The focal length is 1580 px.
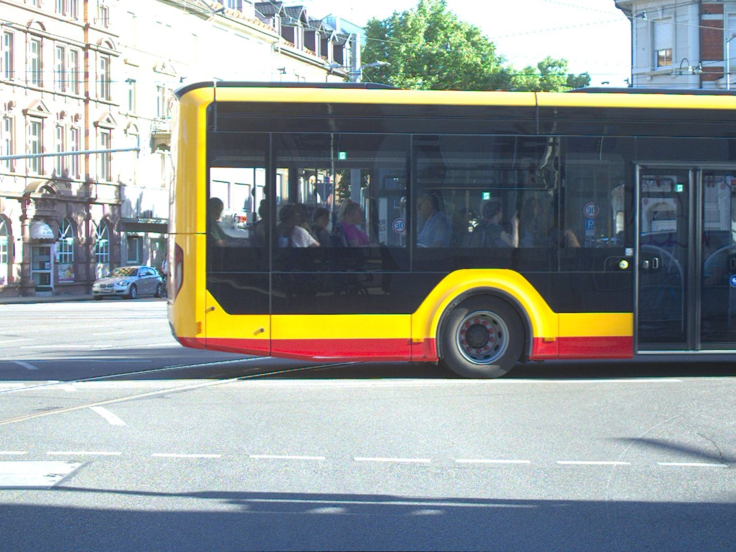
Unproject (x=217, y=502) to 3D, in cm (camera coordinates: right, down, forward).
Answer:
(-86, 129, 902)

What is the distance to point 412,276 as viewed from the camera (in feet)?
55.9

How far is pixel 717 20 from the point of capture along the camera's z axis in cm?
5744

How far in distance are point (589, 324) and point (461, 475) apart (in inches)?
290

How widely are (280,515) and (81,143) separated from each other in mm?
64490

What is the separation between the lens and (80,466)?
1031cm

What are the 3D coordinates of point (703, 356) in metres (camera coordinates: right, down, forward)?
(3.73, 0.89, 17.55)

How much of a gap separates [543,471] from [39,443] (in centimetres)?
367

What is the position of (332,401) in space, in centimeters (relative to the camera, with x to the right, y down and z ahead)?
(-33, 117, 1480)

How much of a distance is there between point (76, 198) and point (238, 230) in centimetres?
5569

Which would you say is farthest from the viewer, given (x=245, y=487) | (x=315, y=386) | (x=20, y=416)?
(x=315, y=386)

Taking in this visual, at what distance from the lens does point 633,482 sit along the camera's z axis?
1013 cm

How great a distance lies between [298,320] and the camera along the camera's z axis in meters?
16.9

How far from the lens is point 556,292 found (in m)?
17.4

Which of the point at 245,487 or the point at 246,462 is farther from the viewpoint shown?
the point at 246,462

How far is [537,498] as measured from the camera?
31.1ft

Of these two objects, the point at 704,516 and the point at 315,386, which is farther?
the point at 315,386

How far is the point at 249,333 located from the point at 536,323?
10.3 ft

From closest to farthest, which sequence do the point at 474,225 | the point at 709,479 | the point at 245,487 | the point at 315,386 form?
1. the point at 245,487
2. the point at 709,479
3. the point at 315,386
4. the point at 474,225

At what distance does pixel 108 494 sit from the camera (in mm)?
9168

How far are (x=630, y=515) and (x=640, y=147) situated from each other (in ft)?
29.5

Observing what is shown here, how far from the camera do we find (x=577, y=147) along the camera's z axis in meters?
17.3

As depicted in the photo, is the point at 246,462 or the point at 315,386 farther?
the point at 315,386
